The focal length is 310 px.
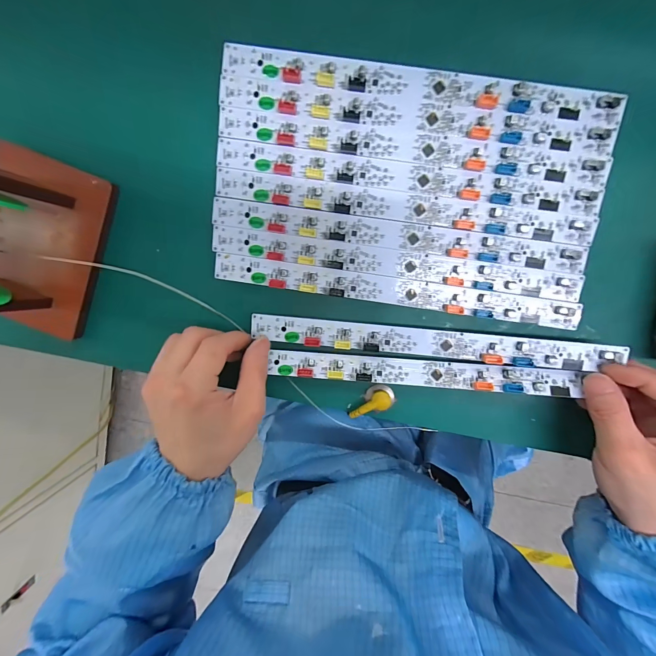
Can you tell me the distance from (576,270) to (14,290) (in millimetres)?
445

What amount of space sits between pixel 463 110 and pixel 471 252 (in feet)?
0.34

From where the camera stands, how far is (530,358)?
24.3cm

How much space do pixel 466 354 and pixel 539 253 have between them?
9.5cm

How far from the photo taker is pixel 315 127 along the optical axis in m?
0.24

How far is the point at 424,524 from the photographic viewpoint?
252 millimetres

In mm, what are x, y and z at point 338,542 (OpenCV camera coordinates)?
(8, 164, 240)

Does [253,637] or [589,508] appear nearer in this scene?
[253,637]

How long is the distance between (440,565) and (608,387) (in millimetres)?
177

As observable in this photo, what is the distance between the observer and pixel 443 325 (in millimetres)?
265

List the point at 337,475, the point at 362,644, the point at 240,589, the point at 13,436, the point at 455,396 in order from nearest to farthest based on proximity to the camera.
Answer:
the point at 362,644 → the point at 240,589 → the point at 455,396 → the point at 337,475 → the point at 13,436

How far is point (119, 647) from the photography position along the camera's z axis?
22.4 cm

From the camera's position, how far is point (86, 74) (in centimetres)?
33.0

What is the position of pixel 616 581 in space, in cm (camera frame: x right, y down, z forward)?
(20.6, 18.1, 22.4)

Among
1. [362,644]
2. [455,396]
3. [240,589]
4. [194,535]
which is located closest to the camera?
[362,644]

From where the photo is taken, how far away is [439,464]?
385 millimetres

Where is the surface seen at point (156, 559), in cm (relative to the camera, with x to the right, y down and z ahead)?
(-11.1, 15.1, 20.4)

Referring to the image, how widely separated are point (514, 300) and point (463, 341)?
0.167ft

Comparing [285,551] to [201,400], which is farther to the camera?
[285,551]

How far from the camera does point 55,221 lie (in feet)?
0.84

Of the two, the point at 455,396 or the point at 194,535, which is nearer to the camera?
the point at 194,535

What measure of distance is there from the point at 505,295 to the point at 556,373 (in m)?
0.08

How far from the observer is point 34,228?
0.26 m
